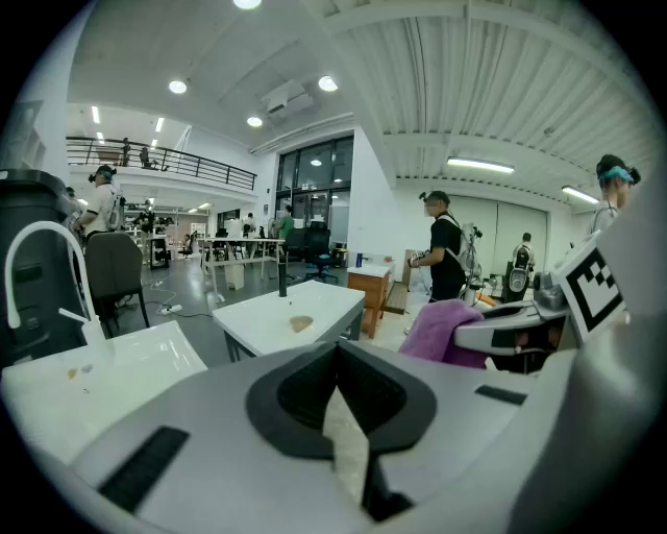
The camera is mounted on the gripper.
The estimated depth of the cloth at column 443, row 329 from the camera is 15 centimetres.
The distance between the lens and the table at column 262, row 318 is 54 centimetres.
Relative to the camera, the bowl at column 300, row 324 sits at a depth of 54 centimetres.
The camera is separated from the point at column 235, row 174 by 485 centimetres.
